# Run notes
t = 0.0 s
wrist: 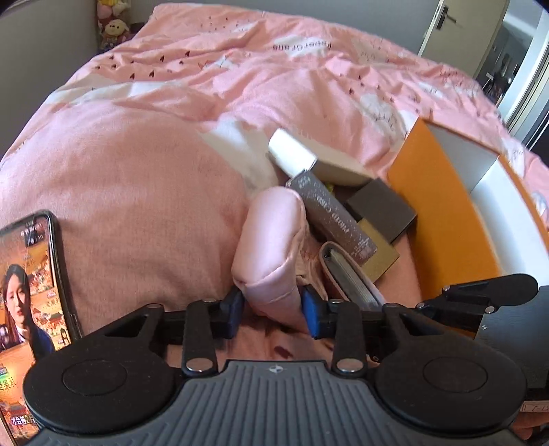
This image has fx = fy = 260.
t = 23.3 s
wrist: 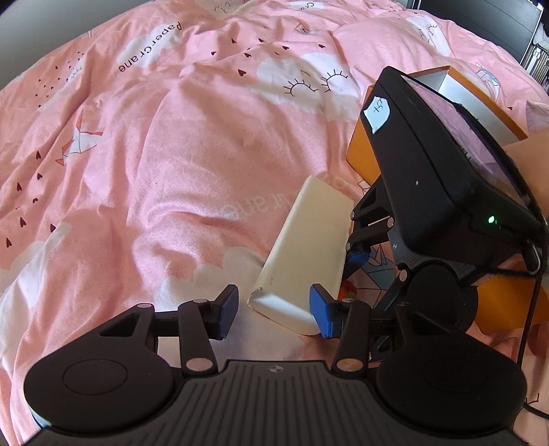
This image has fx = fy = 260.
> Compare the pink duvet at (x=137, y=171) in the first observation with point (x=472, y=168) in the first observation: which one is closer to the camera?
the pink duvet at (x=137, y=171) in the first observation
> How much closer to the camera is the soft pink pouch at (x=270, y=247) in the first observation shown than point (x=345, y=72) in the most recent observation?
23.6 cm
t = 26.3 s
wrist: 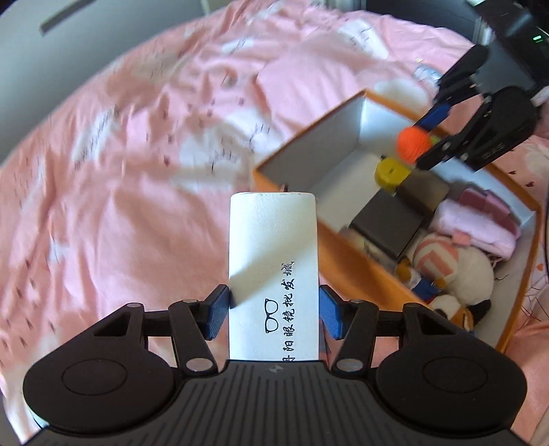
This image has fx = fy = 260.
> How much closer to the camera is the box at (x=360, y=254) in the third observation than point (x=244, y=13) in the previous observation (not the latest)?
35.4 cm
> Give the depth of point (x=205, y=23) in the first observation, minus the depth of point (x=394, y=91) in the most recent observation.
32.1 cm
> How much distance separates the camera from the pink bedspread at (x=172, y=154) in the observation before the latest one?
around 22.6 cm
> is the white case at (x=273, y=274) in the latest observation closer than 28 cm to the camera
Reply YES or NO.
YES
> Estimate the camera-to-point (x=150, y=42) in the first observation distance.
around 44.4 cm
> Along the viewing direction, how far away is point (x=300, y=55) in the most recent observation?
around 42.6 cm
